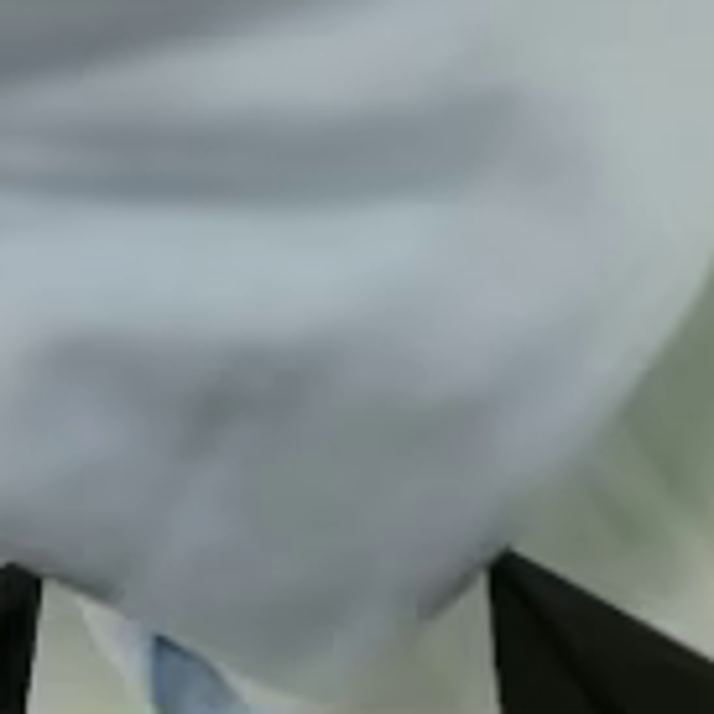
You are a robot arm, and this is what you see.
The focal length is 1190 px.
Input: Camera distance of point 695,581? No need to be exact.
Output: Around 20 cm.
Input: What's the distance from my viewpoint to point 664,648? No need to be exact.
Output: Around 16 cm.
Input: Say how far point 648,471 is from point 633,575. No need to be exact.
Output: Around 2 cm.
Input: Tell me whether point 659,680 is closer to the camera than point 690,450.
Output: Yes.
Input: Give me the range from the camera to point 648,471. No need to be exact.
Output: Around 20 cm.
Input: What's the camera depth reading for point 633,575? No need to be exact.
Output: Around 21 cm.
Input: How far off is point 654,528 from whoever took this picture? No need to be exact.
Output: Around 20 cm.
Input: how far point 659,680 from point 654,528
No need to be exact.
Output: Around 6 cm.
